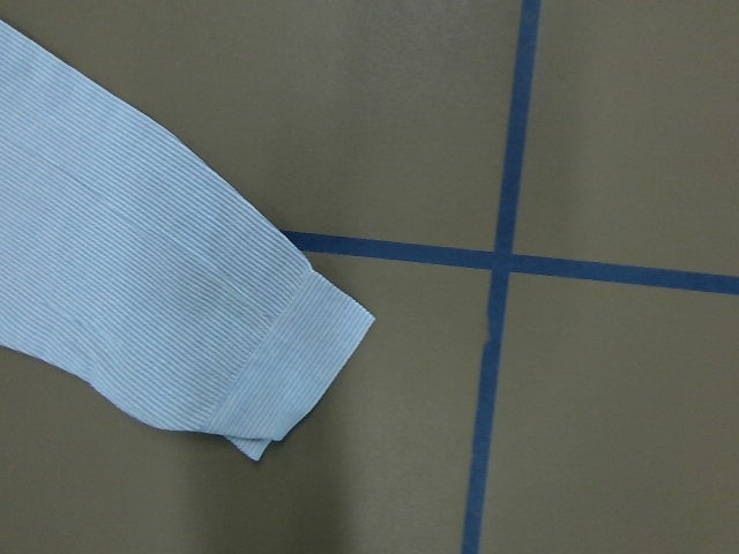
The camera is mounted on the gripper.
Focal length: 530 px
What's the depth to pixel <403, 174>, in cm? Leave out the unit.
29.0
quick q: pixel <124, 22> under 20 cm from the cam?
nope
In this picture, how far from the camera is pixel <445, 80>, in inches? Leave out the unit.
11.3
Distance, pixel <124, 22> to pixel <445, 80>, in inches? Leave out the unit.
7.0
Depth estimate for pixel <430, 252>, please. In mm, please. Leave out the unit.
292
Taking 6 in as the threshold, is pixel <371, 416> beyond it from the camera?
yep
